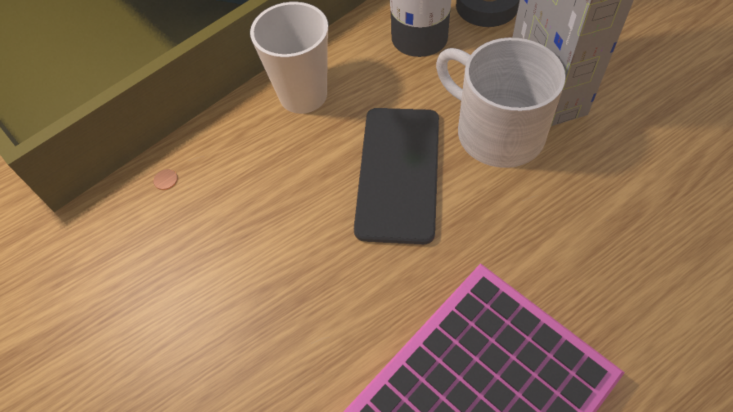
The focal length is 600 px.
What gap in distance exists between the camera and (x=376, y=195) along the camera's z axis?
1.731ft

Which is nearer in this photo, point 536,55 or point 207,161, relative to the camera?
point 536,55

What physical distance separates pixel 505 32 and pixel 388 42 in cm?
12.3

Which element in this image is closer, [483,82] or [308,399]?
[308,399]

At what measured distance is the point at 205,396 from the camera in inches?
17.83

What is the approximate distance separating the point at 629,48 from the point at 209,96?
426mm

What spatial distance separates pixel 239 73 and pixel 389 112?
0.518ft

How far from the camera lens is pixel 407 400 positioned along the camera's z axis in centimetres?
43.0

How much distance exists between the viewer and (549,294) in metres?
0.480

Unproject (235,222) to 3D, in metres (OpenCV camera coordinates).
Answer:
(-0.116, 0.015, 0.531)

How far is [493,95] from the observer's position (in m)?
0.578

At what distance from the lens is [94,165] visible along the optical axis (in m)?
0.546

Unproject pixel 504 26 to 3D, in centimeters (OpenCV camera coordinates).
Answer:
(14.6, -19.0, 63.9)

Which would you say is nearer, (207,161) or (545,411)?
(545,411)

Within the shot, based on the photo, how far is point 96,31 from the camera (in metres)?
0.665

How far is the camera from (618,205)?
1.702 feet

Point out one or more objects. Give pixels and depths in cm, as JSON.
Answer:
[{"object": "phone", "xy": [398, 176], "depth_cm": 53.7}, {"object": "coin", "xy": [165, 179], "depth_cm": 55.7}, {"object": "cup", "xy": [295, 69], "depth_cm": 53.0}, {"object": "mug", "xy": [508, 85], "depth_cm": 56.6}]

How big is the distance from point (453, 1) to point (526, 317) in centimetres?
37.5
